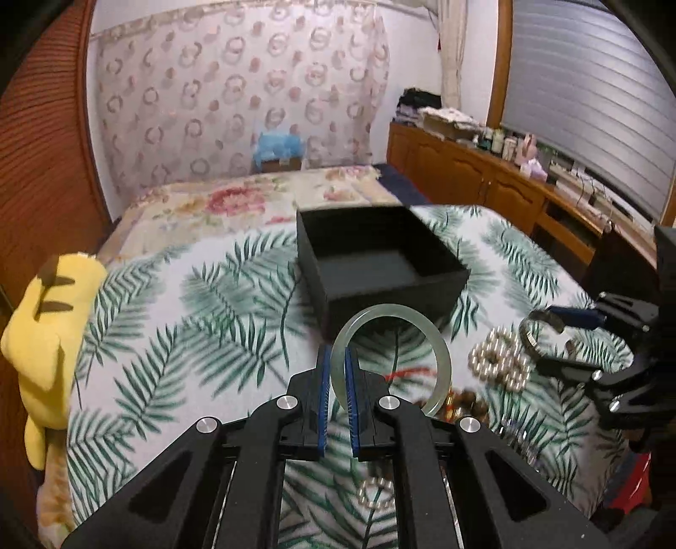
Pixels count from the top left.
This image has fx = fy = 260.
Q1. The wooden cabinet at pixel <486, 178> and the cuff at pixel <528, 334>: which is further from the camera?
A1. wooden cabinet

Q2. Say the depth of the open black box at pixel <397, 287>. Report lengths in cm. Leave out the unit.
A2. 18.2

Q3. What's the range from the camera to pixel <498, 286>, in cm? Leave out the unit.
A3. 27.9

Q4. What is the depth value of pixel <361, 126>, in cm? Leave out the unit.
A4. 185.3

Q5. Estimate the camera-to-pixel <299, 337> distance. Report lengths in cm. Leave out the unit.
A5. 21.3

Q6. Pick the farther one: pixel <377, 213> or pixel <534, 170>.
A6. pixel <534, 170>

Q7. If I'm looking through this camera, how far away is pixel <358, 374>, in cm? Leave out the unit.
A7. 9.5

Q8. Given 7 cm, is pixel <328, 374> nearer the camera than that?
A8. no

